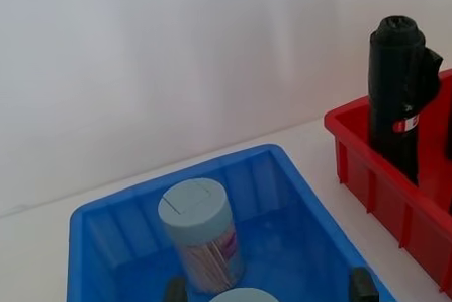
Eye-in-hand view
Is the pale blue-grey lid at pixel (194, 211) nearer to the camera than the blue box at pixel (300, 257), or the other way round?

The pale blue-grey lid is in front.

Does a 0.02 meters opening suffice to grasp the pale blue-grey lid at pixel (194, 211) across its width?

no

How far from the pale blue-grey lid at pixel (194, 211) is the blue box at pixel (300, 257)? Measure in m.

My estimate is 0.103 meters.

